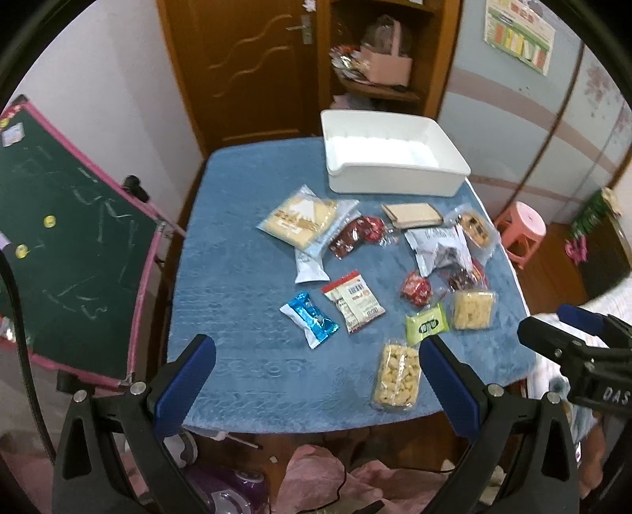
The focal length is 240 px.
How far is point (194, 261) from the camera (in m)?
0.421
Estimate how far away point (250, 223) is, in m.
0.458
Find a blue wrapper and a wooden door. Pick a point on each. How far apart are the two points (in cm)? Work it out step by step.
Blue wrapper: pixel (310, 318), depth ≈ 34.6 cm
Wooden door: pixel (245, 67), depth ≈ 101.0 cm
Gap across the image ≈ 129.6 cm
Depth gap = 101.0 − 34.6 = 66.4 cm
Total distance = √(gap across the image² + depth gap²) = √(129.6² + 66.4²) = 145.6 cm
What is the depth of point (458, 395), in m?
0.069
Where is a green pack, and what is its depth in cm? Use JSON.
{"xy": [427, 325], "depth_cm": 33.3}
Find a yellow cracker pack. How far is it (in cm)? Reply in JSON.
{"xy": [298, 220], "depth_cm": 40.2}
